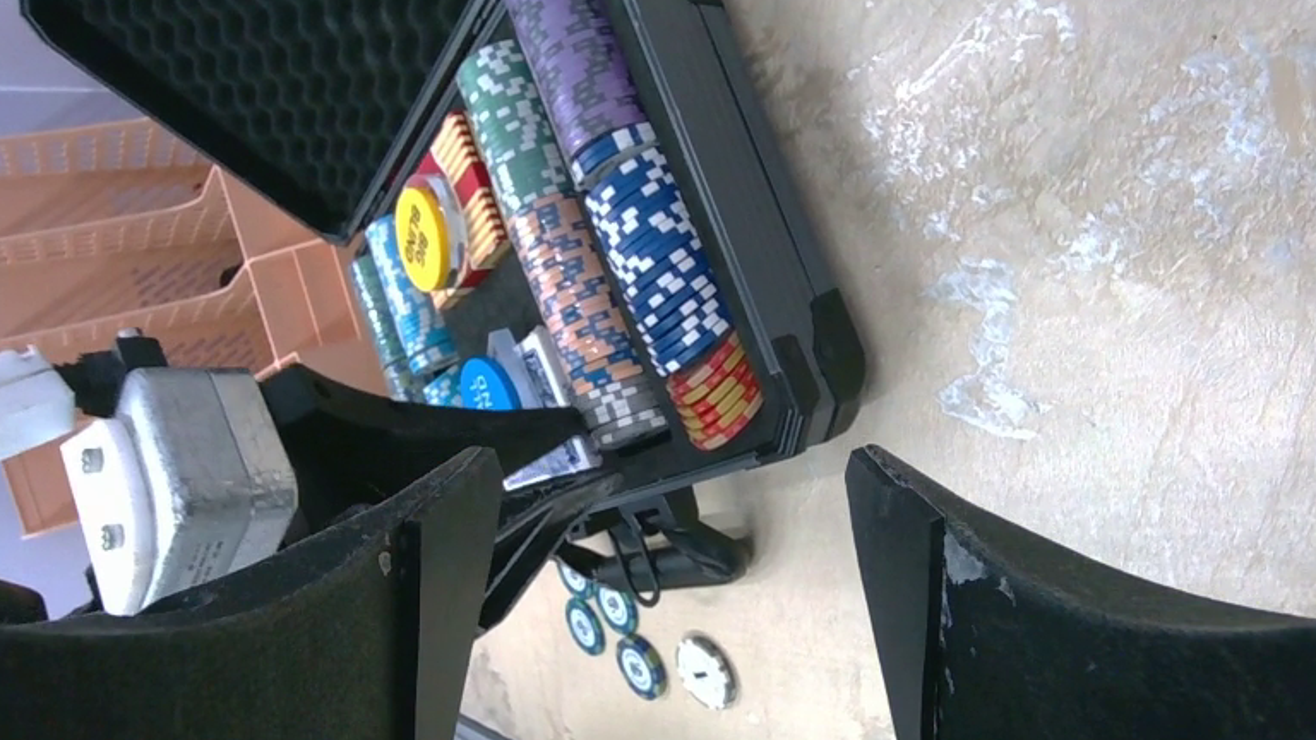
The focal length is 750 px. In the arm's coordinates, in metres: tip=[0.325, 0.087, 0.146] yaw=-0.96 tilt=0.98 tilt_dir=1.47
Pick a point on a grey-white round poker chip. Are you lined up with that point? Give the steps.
Grey-white round poker chip: at (705, 668)
Where the gripper would land if lowered straight down: (996, 336)
Gap right in the image ~ -0.131 m
Gap up in the image ~ -0.208 m
Image right, in the arm's axes = (cos(yaw), sin(yaw)) = (cos(-0.96), sin(-0.96)) = (0.574, -0.819)
Image up, in the arm's axes = (-sin(yaw), cos(yaw)) = (0.819, 0.574)
Move = gap right * image right + gap up * image up = -0.131 * (0.574, -0.819) + (-0.208) * (0.819, 0.574) = (-0.246, -0.012) m
Goal = tip + move = (0.325, 0.087) + (-0.246, -0.012) = (0.079, 0.075) m
Distance to move = sqrt((-0.246)**2 + (-0.012)**2) = 0.246 m
Lined up (within 0.02 m)? 0.246 >= 0.02, so no
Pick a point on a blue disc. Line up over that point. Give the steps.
Blue disc: at (583, 624)
Where the gripper would land if lowered straight down: (996, 336)
Gap right in the image ~ -0.249 m
Gap up in the image ~ -0.246 m
Image right, in the arm's axes = (cos(yaw), sin(yaw)) = (cos(-0.96), sin(-0.96)) = (0.574, -0.819)
Image up, in the arm's axes = (-sin(yaw), cos(yaw)) = (0.819, 0.574)
Move = gap right * image right + gap up * image up = -0.249 * (0.574, -0.819) + (-0.246) * (0.819, 0.574) = (-0.344, 0.063) m
Goal = tip + move = (0.325, 0.087) + (-0.344, 0.063) = (-0.019, 0.150) m
Distance to move = sqrt((-0.344)**2 + 0.063**2) = 0.350 m
Lined up before moving (within 0.02 m)? 0.350 >= 0.02, so no
